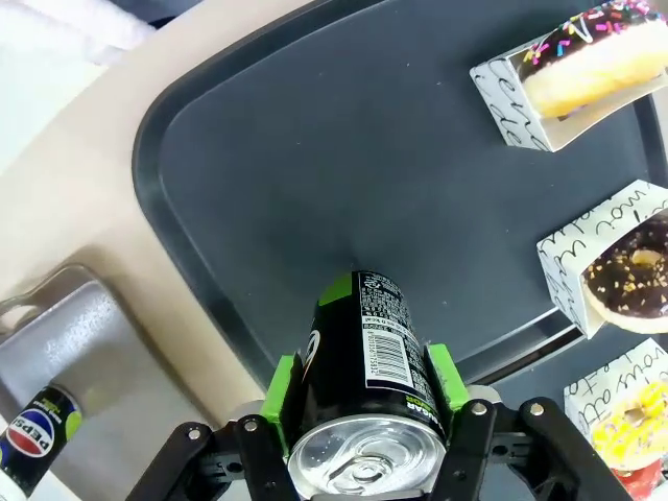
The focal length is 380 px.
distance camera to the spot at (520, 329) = 0.25 m.
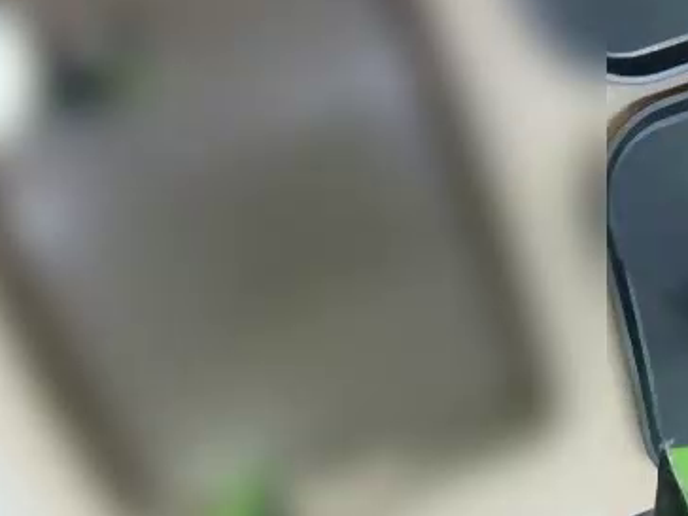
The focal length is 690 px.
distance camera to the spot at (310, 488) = 0.42 m.
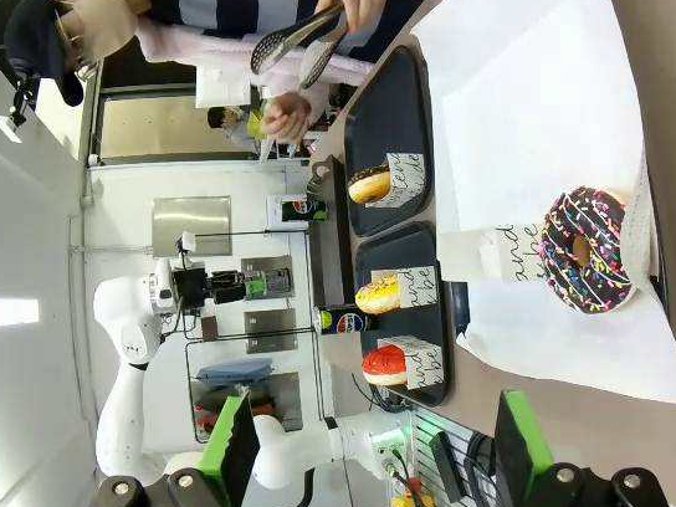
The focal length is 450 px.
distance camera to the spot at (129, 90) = 3.84 m.
